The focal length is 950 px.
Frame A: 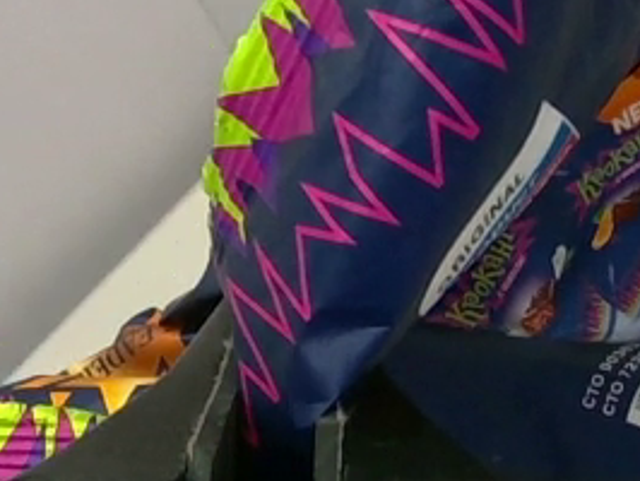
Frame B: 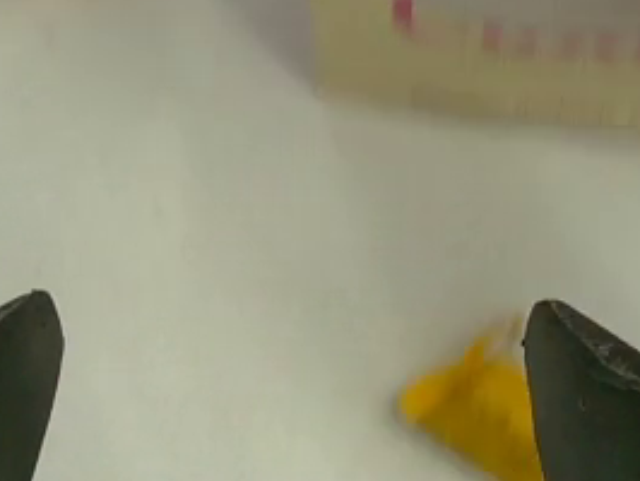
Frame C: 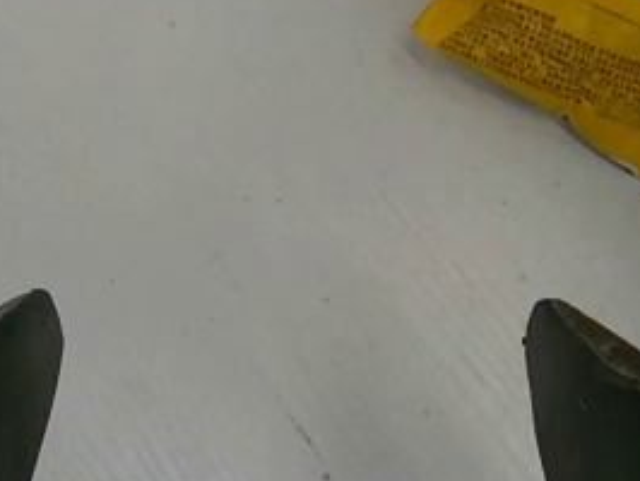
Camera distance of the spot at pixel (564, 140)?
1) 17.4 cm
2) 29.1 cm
2
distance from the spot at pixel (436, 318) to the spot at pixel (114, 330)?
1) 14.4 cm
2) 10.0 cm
2
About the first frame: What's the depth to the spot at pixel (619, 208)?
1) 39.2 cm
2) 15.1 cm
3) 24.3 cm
2
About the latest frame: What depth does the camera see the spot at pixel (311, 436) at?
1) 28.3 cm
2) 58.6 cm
1
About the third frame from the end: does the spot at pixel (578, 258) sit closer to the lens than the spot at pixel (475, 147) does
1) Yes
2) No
2
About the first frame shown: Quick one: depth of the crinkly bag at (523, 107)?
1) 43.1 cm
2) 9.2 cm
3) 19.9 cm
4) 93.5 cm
2
